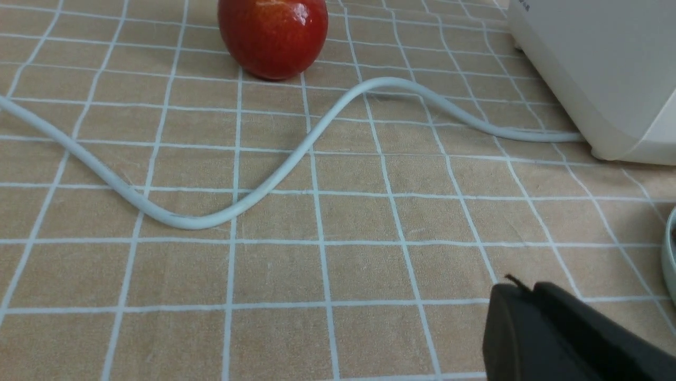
Q1. The surface at 325,364: more than 330 millimetres from the lens or not? (yes/no)
A1. no

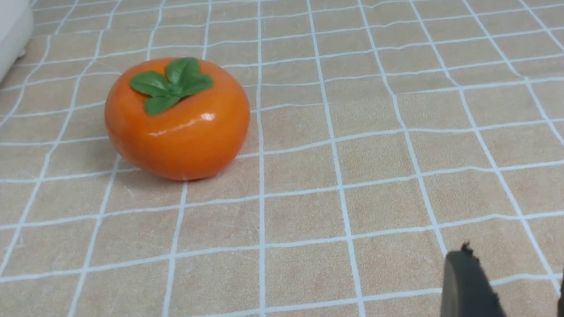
Q2. The surface at 416,125: more than 200 millimetres from the lens or not? (yes/no)
A2. yes

